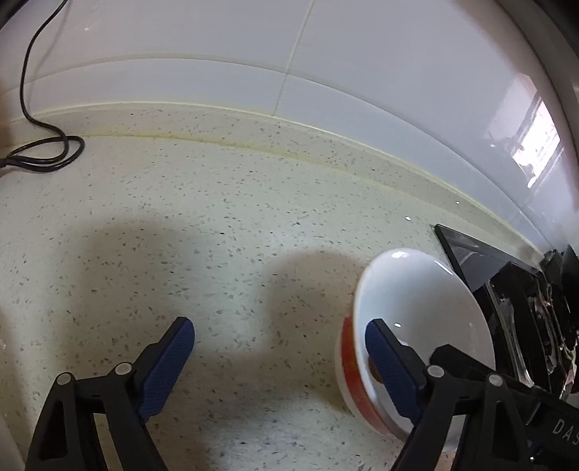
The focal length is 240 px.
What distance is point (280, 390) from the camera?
0.337 feet

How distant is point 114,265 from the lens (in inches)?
4.61

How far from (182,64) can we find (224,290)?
23.0cm

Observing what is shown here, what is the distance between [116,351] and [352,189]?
265 millimetres

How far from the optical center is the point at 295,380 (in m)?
0.109

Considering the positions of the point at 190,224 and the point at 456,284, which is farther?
the point at 190,224

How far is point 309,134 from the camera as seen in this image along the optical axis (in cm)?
25.3

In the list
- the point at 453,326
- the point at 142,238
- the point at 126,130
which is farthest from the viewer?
the point at 126,130

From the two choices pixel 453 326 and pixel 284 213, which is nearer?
pixel 453 326

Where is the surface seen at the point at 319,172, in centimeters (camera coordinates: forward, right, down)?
(26.8, 3.5, -7.3)

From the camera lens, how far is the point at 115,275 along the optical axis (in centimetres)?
11.3

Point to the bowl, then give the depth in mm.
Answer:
(419,309), 129 mm

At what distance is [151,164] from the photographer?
191 millimetres

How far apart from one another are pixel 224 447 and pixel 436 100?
1.240 ft

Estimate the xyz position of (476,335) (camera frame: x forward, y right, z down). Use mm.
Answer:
(104, 117, 58)

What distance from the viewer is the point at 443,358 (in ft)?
0.320

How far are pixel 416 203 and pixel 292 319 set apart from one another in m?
0.273

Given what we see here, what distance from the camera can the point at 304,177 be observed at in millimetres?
249
